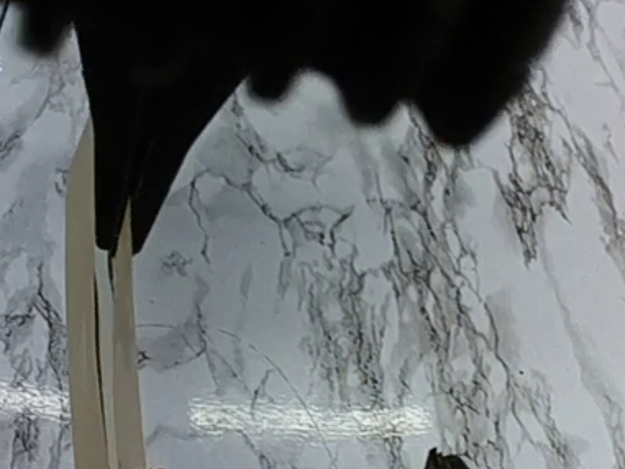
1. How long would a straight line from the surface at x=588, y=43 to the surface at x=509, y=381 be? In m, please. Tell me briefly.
Just about 0.330 m.
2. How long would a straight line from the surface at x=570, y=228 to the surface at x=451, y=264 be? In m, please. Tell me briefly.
Just about 0.111 m.
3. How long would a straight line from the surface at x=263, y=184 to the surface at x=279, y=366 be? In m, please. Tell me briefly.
Just about 0.112 m.
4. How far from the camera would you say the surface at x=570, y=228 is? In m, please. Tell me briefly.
Depth: 0.398 m.
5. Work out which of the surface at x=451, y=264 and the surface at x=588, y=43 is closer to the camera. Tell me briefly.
The surface at x=451, y=264 sits closer.
